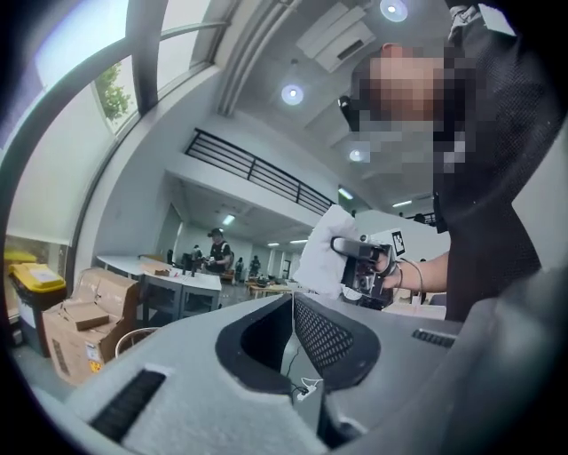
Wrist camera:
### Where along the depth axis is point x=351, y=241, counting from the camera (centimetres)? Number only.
22.6

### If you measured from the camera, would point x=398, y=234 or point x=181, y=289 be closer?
point x=398, y=234

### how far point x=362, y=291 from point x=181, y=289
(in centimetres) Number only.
125.3

